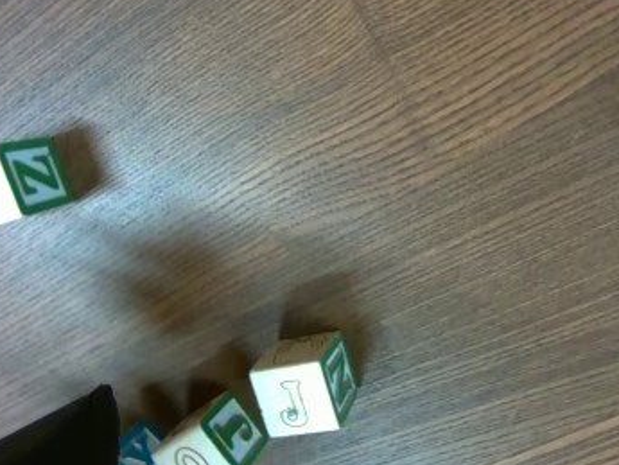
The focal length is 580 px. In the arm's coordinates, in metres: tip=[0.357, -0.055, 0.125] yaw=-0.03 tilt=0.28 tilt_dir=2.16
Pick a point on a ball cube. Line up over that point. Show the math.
Ball cube: at (6, 184)
Spot straight below the gripper: (457, 234)
Offset right in the picture ≈ -0.174 m
Offset up in the picture ≈ 0.018 m
Picture right, in the arm's axes = (cos(yaw), sin(yaw)) = (cos(-0.03), sin(-0.03)) = (1.000, -0.030)
Picture up, in the arm's axes = (-sin(yaw), cos(yaw)) = (0.030, 1.000)
Move = offset right · picture right + offset up · picture up = -0.174 · (1.000, -0.030) + 0.018 · (0.030, 1.000) = (-0.173, 0.023) m
Goal = tip + move = (0.357, -0.055) + (-0.173, 0.023) = (0.184, -0.032) m
Distance to move = √((-0.173)² + 0.023²) = 0.175 m
Lined up already (within 0.02 m)? 0.175 ≥ 0.02, so no
